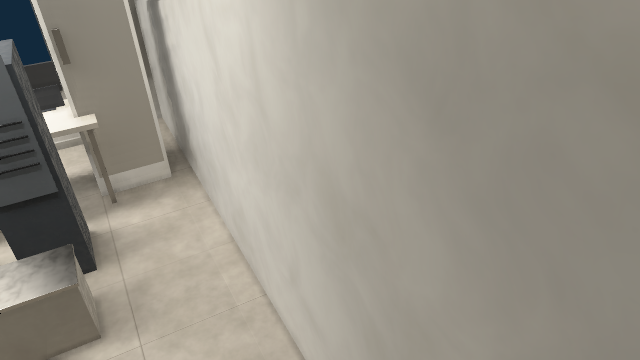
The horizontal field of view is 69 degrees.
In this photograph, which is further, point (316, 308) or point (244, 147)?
point (244, 147)

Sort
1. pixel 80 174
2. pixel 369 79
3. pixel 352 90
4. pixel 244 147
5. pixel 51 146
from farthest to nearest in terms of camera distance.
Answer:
1. pixel 80 174
2. pixel 51 146
3. pixel 244 147
4. pixel 352 90
5. pixel 369 79

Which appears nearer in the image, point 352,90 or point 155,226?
point 352,90

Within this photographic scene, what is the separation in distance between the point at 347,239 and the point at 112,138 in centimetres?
289.4

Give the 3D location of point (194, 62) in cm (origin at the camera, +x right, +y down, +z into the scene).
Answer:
(-79.1, -74.1, 294.3)

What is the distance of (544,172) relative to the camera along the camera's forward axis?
0.78 m

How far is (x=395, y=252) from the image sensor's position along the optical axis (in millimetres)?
1328

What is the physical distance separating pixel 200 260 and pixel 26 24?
263.3 centimetres

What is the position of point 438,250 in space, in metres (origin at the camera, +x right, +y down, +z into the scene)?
(0.287, 0.171, 1.132)

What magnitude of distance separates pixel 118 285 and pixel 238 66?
1.88 m

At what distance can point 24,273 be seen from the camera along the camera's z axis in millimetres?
2603

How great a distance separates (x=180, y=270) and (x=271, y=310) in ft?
2.50

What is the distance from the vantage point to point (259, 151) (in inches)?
88.19

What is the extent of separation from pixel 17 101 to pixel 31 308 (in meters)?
1.11

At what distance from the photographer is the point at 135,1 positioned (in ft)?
14.67

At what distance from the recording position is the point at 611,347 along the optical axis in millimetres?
767

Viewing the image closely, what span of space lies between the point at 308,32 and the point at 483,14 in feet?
2.31

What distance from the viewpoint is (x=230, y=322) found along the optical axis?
9.408 ft

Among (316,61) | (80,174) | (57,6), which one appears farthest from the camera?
(80,174)

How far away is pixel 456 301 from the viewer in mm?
1127

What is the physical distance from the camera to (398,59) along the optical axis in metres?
1.05

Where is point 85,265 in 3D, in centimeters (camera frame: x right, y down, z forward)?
(-161.6, 58.9, 321.8)

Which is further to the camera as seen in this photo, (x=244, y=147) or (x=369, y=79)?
(x=244, y=147)
